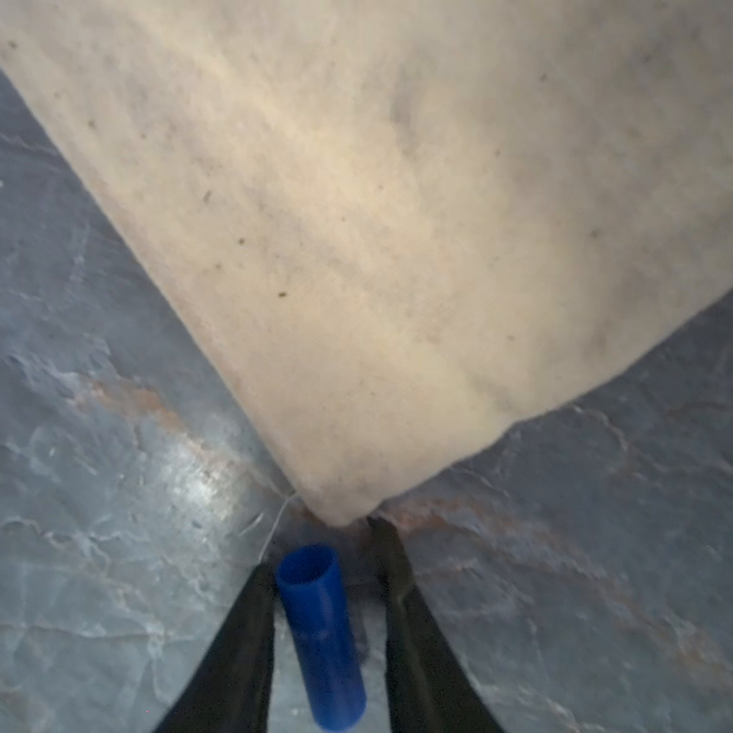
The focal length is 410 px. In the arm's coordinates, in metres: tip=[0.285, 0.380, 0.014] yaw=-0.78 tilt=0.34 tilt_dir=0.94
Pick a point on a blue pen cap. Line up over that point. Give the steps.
Blue pen cap: at (320, 640)
Where the gripper would land: (323, 587)
Error right in the image ~ 0.000 m
Error up in the image ~ -0.004 m
Image right, in the arm's axes = (cos(yaw), sin(yaw)) = (cos(-0.78), sin(-0.78)) = (0.711, -0.703)
Image up, in the arm's axes = (-sin(yaw), cos(yaw)) = (0.703, 0.711)
Move = error right * image right + error up * image up = 0.000 * (0.711, -0.703) + (-0.004) * (0.703, 0.711) = (-0.003, -0.003) m
Target = tip + move = (0.285, 0.380) + (-0.003, -0.003) = (0.282, 0.377) m
Length of the move = sqrt((-0.003)**2 + (-0.003)**2) = 0.004 m
Lined up already (within 0.02 m)? 0.004 < 0.02, so yes
